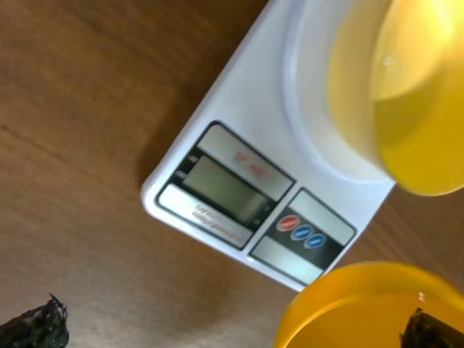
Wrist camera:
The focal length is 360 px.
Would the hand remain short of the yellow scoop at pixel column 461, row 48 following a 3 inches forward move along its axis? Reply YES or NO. YES
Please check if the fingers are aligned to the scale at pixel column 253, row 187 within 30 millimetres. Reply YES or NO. YES
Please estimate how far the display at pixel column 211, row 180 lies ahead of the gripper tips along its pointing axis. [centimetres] Roughly 11.5 centimetres
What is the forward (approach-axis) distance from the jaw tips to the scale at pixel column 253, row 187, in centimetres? Roughly 12.4 centimetres
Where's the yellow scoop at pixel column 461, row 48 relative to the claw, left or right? Right
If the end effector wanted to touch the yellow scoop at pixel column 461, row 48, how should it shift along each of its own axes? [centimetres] 12.9 centimetres right, 6.0 centimetres up, 15.6 centimetres forward
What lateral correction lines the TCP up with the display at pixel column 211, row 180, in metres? 0.015 metres left
